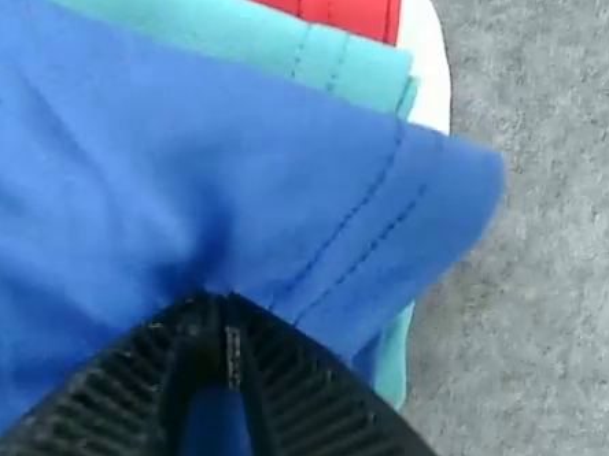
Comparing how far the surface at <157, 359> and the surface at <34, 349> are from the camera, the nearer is the surface at <157, 359>.
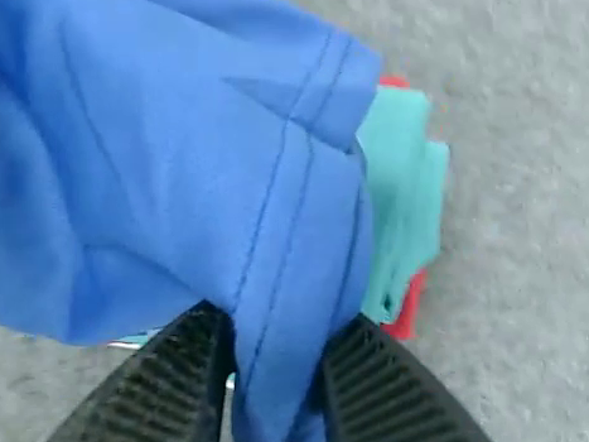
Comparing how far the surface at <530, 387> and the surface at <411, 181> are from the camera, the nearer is the surface at <411, 181>.
